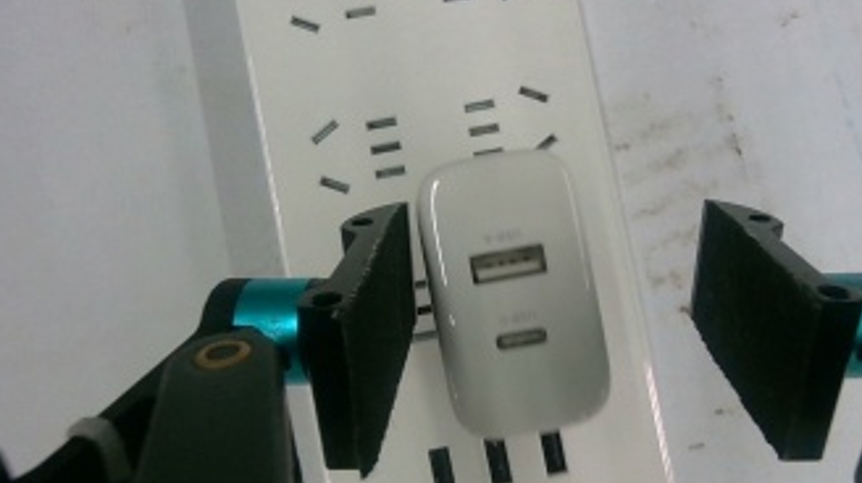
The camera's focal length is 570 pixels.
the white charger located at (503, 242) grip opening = 3.5 cm.
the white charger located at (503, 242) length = 6.1 cm.
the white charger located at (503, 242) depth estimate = 12.6 cm.
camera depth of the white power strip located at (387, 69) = 14.5 cm.
